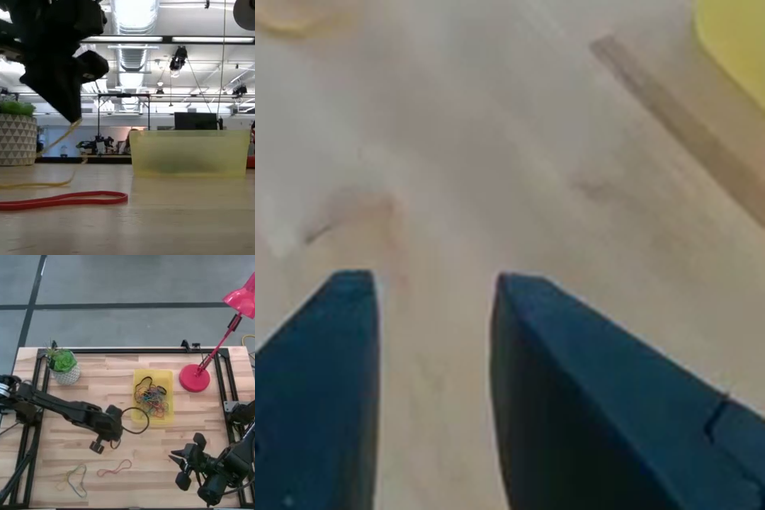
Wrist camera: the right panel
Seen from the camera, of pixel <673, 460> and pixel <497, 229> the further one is pixel <497, 229>.
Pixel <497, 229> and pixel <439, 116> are 1.9 inches apart.
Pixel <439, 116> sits 14.0 inches from the camera.
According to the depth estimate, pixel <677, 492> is 2.7 inches from the camera.
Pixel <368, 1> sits 15.0 inches from the camera.
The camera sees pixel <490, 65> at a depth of 14.4 inches.
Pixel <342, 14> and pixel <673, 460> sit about 13.0 inches from each other.
